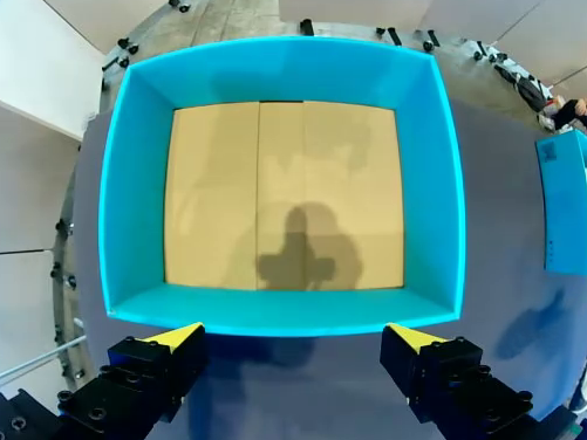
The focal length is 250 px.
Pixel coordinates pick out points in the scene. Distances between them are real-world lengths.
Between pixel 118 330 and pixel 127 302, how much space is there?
0.634 ft

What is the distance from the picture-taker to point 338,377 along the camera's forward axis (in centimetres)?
32.8

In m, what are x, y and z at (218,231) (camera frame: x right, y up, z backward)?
(-0.105, -0.015, -0.337)

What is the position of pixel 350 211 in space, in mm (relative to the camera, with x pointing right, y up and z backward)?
(79, 13, -339)

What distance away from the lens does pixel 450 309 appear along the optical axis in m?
0.205

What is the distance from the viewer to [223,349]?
1.087ft

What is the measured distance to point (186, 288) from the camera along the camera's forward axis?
317 millimetres

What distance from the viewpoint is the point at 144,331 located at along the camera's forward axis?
33.2 centimetres

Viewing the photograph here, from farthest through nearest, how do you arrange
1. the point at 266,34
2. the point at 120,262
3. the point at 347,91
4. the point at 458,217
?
the point at 266,34, the point at 347,91, the point at 120,262, the point at 458,217

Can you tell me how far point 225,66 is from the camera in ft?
0.856

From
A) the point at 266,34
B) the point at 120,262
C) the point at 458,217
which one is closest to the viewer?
the point at 458,217

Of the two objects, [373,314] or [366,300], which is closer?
[373,314]

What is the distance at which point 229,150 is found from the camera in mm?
344

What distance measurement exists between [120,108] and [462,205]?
38.6 centimetres

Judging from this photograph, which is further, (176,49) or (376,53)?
(176,49)

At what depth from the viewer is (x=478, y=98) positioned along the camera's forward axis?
1199 mm

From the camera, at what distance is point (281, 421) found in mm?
323

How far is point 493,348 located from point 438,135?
17.25 inches

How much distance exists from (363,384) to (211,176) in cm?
40.4

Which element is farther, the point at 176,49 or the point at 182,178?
the point at 176,49

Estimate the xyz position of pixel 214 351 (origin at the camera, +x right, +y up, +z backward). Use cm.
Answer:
(-12.2, -20.2, -33.1)

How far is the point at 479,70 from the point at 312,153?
6.326ft

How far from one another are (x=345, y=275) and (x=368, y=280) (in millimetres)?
35
